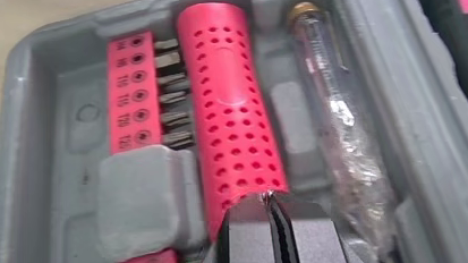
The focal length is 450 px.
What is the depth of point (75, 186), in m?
0.141
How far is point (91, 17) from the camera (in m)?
0.156
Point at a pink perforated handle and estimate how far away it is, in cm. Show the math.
Location: (228, 110)
Edge pixels: (193, 123), (266, 112)
Span in pixels = sqrt((266 - 193)^2 + (123 - 112)^2) = 74 px
True span: about 2.2 cm
Distance = focal length * true span / span in pixels = 450 * 2.2 / 74 = 13.4 cm
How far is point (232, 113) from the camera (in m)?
0.128
